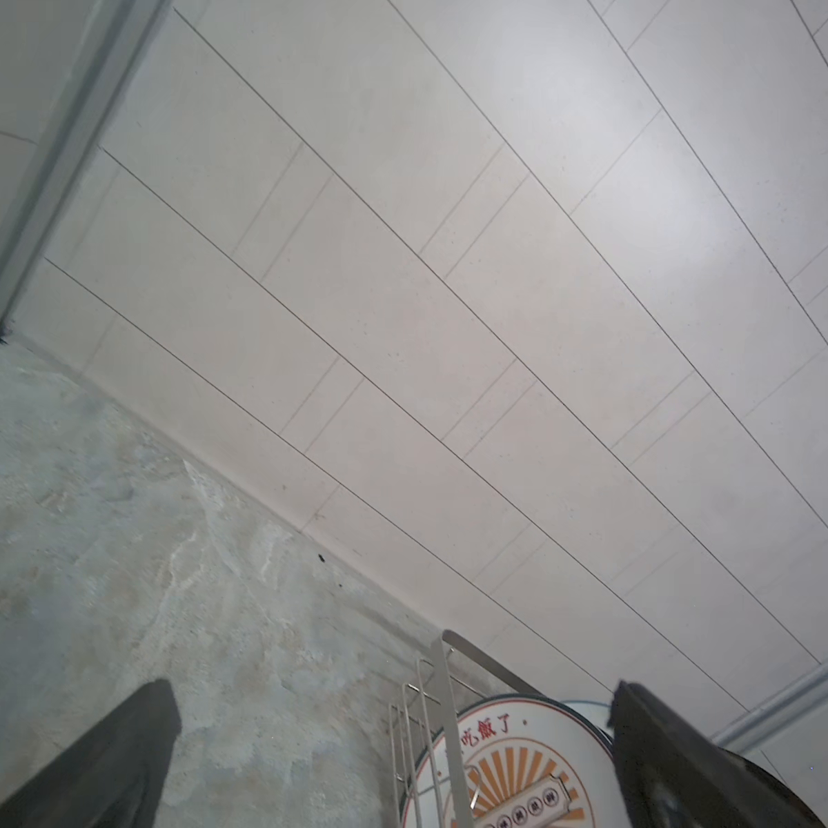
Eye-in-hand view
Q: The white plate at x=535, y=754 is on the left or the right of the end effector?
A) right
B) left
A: A
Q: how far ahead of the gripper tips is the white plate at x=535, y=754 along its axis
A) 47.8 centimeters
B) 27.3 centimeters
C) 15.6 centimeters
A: C
